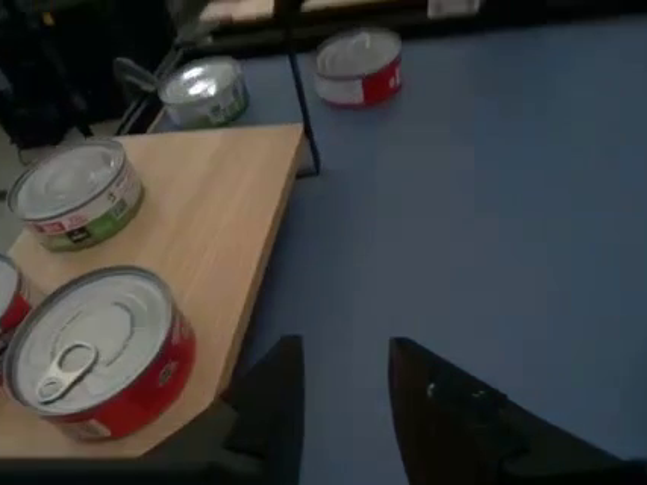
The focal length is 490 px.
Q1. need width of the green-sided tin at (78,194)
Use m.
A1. 0.075 m or so.

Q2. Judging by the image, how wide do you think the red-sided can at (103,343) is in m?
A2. Somewhere near 0.079 m.

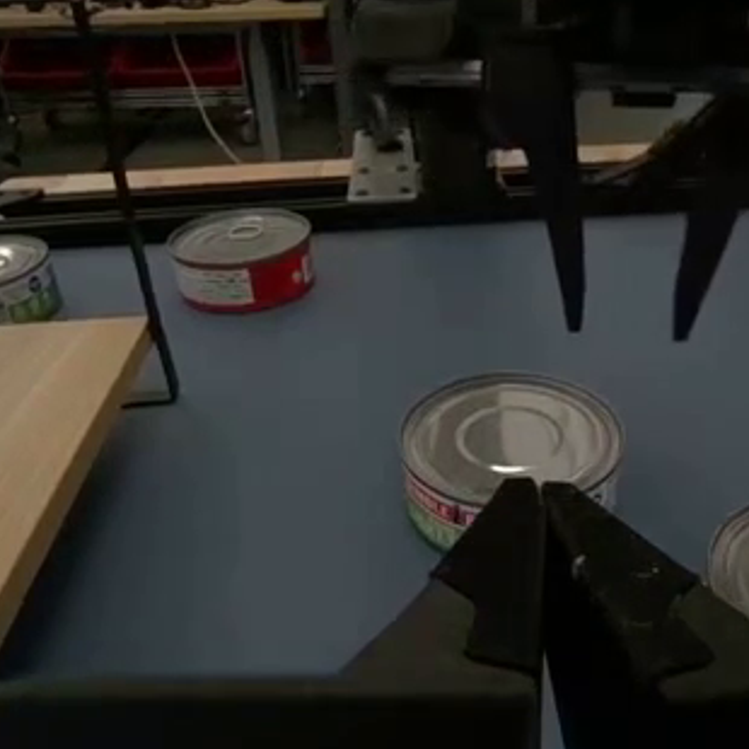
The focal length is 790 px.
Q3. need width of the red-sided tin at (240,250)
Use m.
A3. 0.078 m or so.

